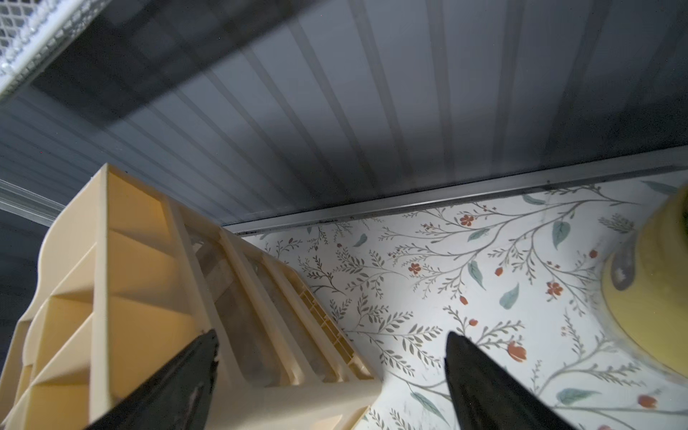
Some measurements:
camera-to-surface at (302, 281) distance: 0.383 meters
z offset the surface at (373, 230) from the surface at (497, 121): 0.097 meters
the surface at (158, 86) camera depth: 0.300 meters
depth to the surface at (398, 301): 0.321 meters
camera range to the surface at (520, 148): 0.317 meters
